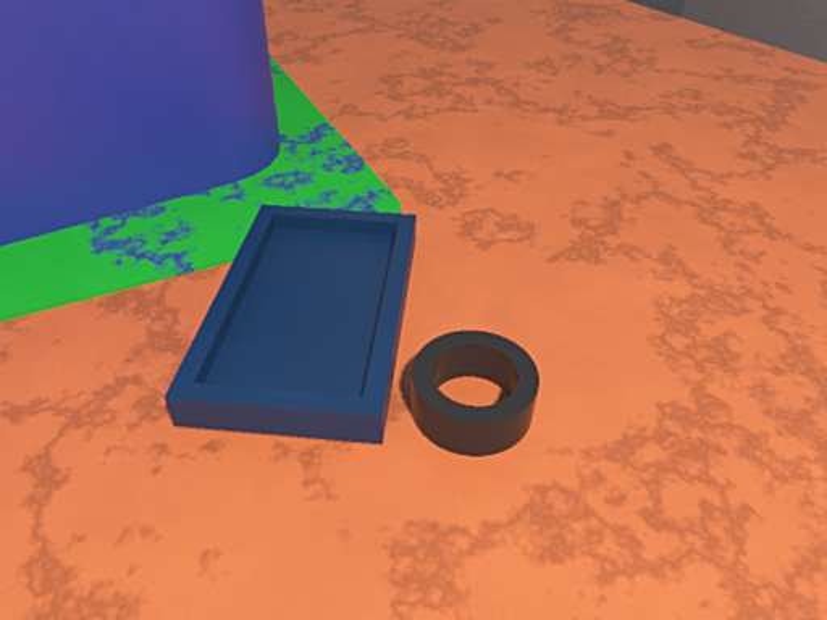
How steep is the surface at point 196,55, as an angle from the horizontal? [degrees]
90 degrees.
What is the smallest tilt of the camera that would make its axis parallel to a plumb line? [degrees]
49 degrees.
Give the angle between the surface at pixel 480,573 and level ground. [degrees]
0 degrees.
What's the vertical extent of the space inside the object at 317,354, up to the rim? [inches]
0.3 in.
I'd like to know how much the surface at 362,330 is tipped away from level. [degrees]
0 degrees.
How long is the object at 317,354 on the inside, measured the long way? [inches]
4.5 in.
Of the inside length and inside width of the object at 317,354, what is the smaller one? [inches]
2.5 in.
